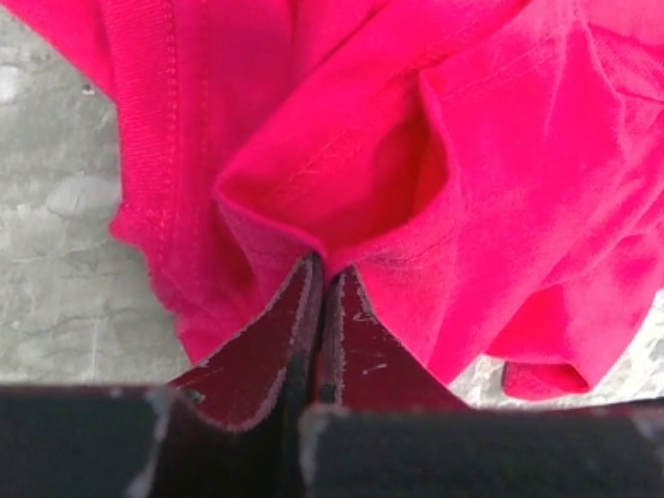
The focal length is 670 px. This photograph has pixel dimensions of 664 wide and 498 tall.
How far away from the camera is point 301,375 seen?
87mm

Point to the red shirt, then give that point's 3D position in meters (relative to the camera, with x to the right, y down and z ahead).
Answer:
[498, 38], at (0.042, -0.053, 0.166)

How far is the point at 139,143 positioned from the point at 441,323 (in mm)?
113

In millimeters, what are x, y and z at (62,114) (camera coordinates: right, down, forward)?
(-66, -33, 165)

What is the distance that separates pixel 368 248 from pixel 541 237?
0.225ft

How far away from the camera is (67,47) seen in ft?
0.50

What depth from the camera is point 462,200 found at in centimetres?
18.8

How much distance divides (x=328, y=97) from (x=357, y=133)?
1.3 centimetres

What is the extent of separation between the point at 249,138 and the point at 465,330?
101 mm

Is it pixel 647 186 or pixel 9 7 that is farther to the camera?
pixel 647 186

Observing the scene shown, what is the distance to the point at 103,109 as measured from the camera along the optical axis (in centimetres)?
16.8

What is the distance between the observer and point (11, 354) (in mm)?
187

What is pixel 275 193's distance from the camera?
167mm

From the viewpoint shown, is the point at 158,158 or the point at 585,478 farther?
the point at 158,158

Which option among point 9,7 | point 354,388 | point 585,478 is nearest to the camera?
point 585,478

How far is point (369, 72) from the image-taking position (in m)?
0.16

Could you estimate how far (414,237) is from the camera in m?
0.18

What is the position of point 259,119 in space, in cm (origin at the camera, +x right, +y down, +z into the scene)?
(-1.8, -3.2, 16.6)
